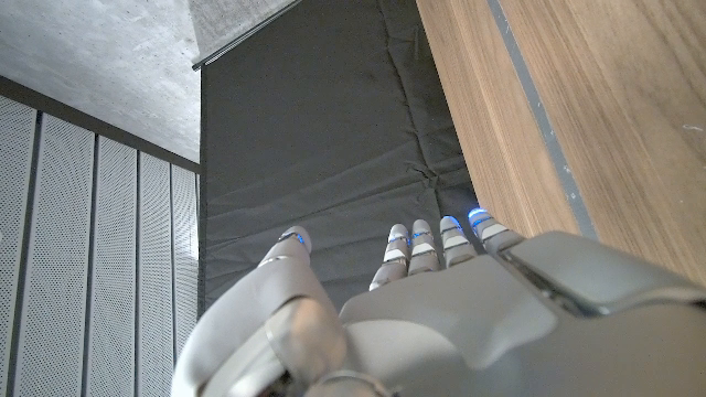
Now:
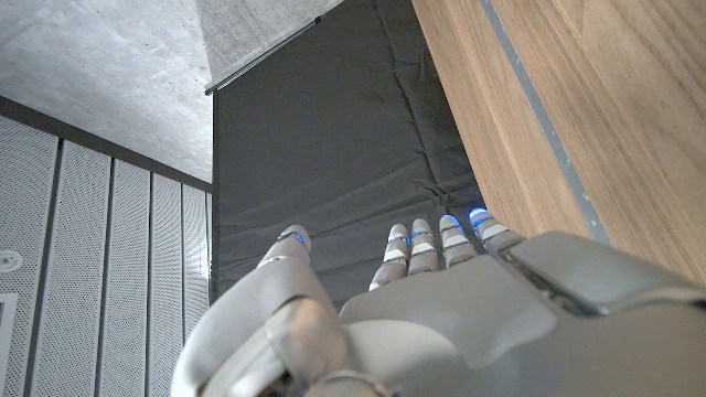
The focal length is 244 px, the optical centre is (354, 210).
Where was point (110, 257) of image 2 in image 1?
[96, 237]
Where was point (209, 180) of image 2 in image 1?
[197, 160]
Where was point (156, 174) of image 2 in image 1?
[143, 153]
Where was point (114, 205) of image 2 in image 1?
[99, 184]
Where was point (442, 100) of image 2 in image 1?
[436, 80]
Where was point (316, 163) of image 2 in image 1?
[306, 143]
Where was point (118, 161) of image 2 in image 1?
[102, 138]
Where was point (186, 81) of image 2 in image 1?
[172, 54]
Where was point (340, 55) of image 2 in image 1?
[333, 31]
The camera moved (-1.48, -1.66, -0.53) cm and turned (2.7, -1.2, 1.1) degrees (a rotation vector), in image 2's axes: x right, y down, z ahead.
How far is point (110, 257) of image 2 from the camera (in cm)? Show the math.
Same point in image 1: (96, 237)
Lens distortion: small
Corrected for the turn = (96, 237) rotated by (-2.7, 1.2, -1.1) degrees = (106, 253)
Parallax in x = 106 - 110 = -4 px, too small to triangulate
Depth ≈ 122.0 cm
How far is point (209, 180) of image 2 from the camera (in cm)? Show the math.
Same point in image 1: (197, 160)
Lens distortion: small
Corrected for the turn = (197, 160) rotated by (-2.7, 1.2, -1.1) degrees = (205, 175)
Parallax in y = 175 - 180 = -5 px, too small to triangulate
Depth ≈ 188.2 cm
